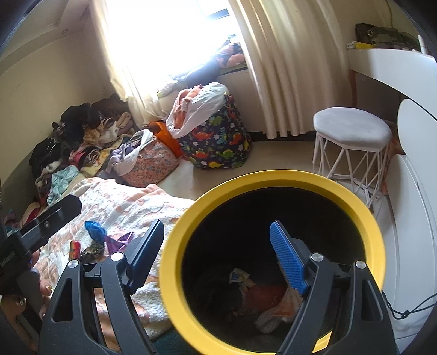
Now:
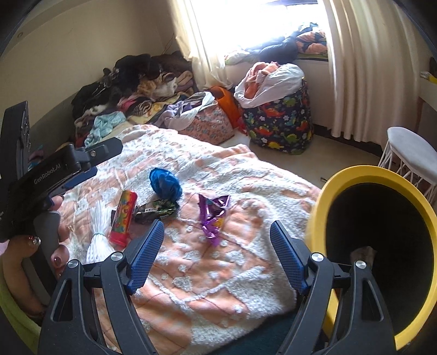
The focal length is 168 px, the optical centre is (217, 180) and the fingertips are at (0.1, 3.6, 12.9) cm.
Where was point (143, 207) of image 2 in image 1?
[84, 250]
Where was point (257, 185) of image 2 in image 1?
[151, 219]
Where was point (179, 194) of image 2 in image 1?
[103, 237]
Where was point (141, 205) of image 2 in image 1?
[84, 250]
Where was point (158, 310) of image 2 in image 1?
[107, 323]
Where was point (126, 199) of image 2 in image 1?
[73, 247]
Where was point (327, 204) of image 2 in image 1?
[184, 229]
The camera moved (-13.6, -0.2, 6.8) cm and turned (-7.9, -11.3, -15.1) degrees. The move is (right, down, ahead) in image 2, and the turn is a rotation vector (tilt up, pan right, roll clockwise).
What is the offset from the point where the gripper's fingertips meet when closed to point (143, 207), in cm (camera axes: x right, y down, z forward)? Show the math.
Match in image 1: (84, 250)
Lens distortion: too large to triangulate
Estimated depth: about 25.6 cm
Right of the camera: about -12.2 cm
Down from the camera: about 4.5 cm
Offset = (right, down, depth) - fingertips = (-12.2, 4.5, 25.6) - (0.1, 3.6, 12.9) = (-12.3, 0.9, 12.7) cm
If I closed now, would that point be between the fingertips? no
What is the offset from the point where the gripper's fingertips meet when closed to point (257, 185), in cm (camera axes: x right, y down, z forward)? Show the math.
Match in image 1: (151, 219)
Lens distortion: too large to triangulate
Estimated depth: about 25.1 cm
Right of the camera = (x - centre x) * depth / focal length = (257 - 217) * 25.1 / 168 = 6.0 cm
Down from the camera = (y - centre y) * depth / focal length = (185 - 180) * 25.1 / 168 = 0.7 cm
Offset = (right, down, depth) - fingertips = (6.0, 0.7, 25.1) - (0.1, 3.6, 12.9) = (5.9, -2.9, 12.2) cm
If I closed now, would that point be between the fingertips? no
